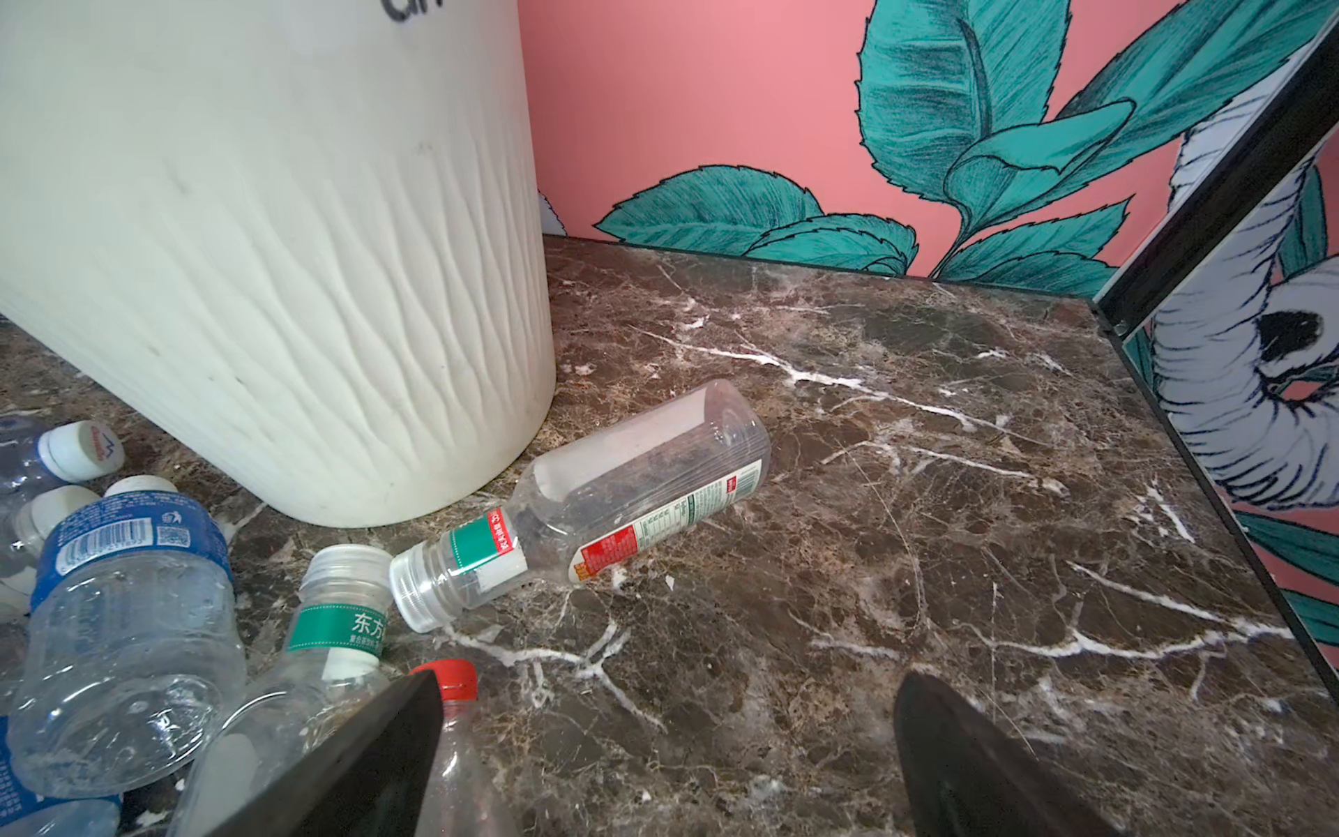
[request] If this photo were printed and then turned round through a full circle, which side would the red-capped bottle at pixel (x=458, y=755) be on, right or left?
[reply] left
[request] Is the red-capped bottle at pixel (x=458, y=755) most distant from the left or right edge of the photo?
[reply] right
